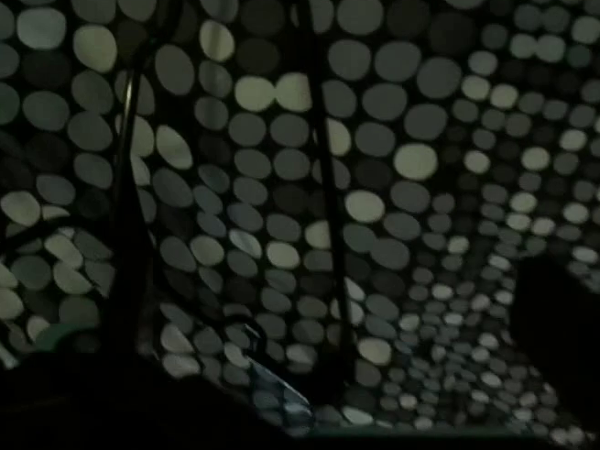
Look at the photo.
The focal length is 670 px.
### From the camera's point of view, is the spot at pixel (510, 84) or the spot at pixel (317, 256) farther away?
spot at pixel (317, 256)

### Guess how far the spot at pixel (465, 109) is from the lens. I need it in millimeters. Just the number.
360

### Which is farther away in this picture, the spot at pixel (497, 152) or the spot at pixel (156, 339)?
spot at pixel (156, 339)

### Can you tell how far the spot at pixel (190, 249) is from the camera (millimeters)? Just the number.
450

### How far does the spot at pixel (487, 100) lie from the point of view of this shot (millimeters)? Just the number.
358

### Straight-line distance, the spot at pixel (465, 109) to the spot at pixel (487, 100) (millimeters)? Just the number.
11

